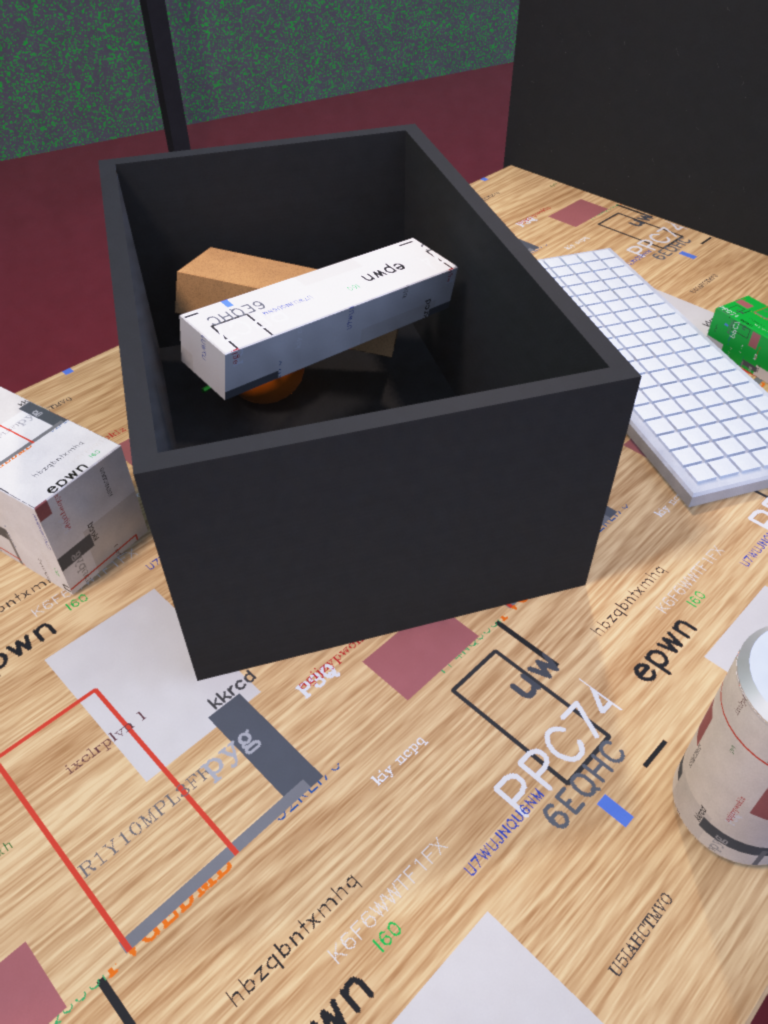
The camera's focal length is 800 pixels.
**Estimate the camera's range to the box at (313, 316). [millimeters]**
511mm

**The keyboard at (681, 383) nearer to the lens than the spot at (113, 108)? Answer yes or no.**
yes

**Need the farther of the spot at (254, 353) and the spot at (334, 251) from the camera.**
the spot at (334, 251)

